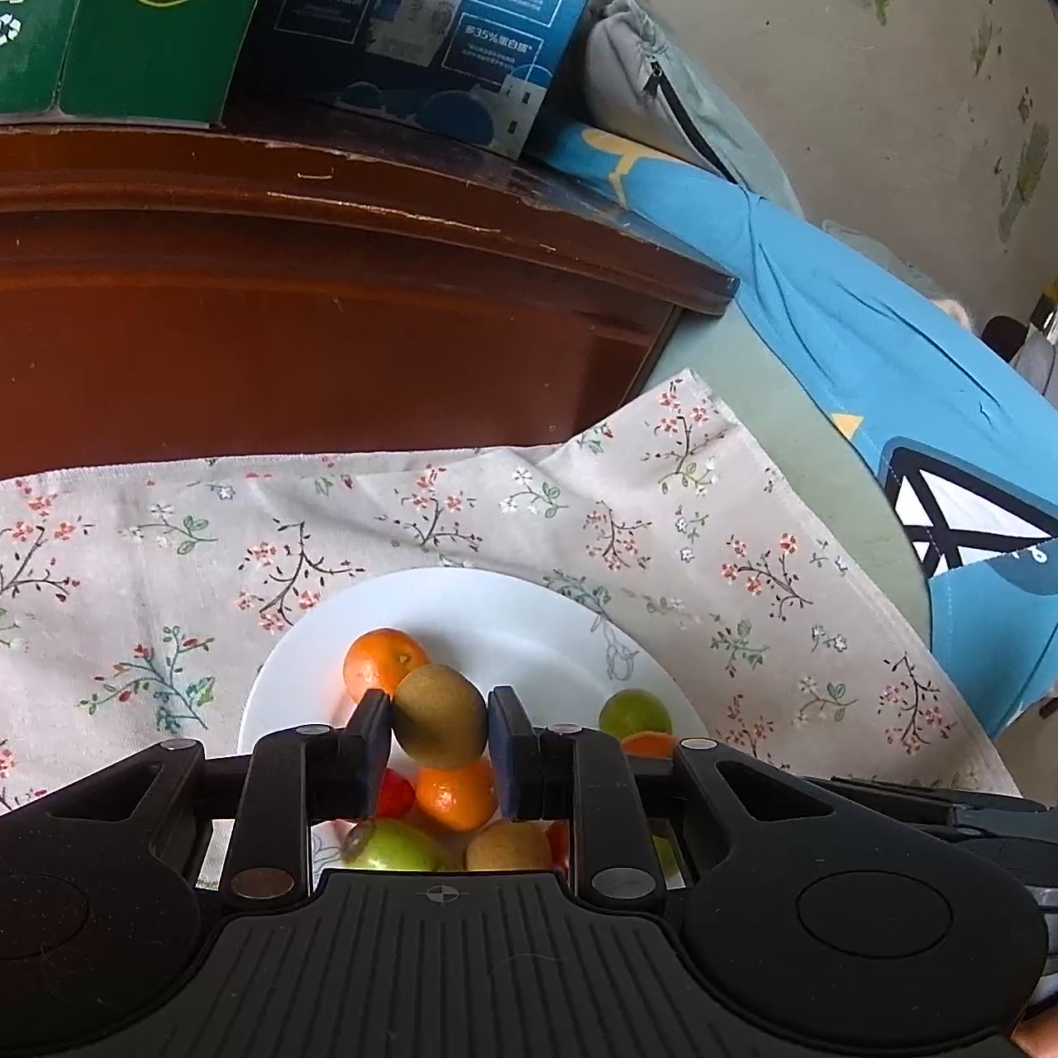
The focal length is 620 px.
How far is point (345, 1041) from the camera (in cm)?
3.9
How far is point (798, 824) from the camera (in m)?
0.065
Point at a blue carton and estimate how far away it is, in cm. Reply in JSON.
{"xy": [454, 59], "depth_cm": 35.1}
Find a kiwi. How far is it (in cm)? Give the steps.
Pixel: (440, 720)
Endpoints: (439, 664), (439, 769)
Span in the image = 769 - 664 = 105 px
Physical span ≈ 2.6 cm
Distance from the camera = focal length · physical span / span in the image = 620 · 2.6 / 105 = 15.4 cm
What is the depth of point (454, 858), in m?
0.182
